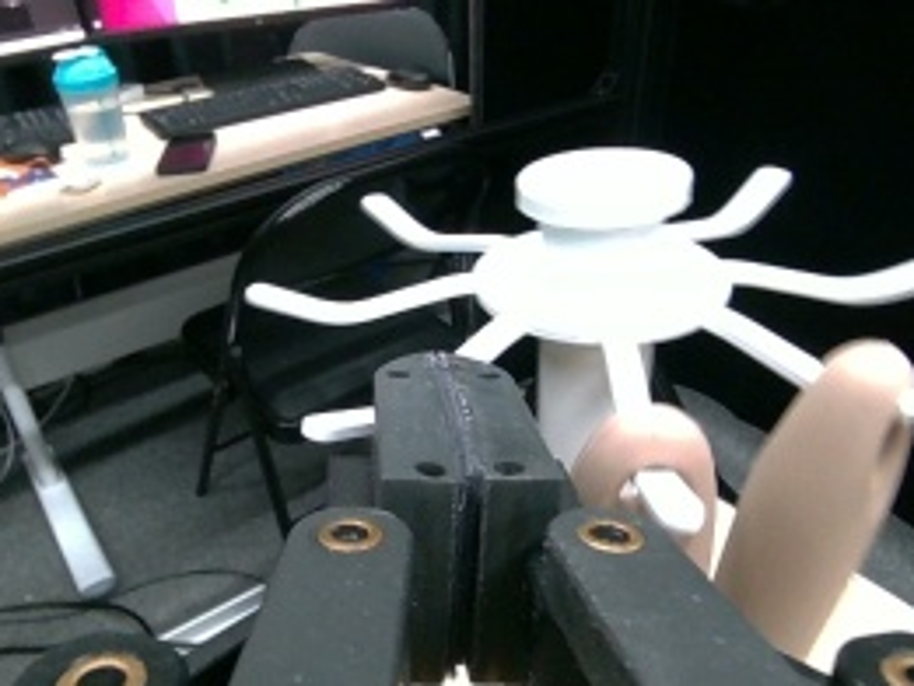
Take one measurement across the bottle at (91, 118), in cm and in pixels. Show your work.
Real size ≈ 16.6 cm
Edges: (81, 47), (97, 161)
Apparent size = √((97 - 81)² + (161 - 47)²) = 115 px
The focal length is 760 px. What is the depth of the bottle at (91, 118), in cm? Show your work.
Depth = focal length × real size / apparent size = 760 × 16.6 / 115 = 109.7 cm
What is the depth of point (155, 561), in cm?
155.2
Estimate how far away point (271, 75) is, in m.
1.571
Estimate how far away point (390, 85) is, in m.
1.484
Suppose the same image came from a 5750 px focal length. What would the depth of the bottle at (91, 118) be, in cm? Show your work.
Depth = focal length × real size / apparent size = 5750 × 16.6 / 115 = 830.0 cm
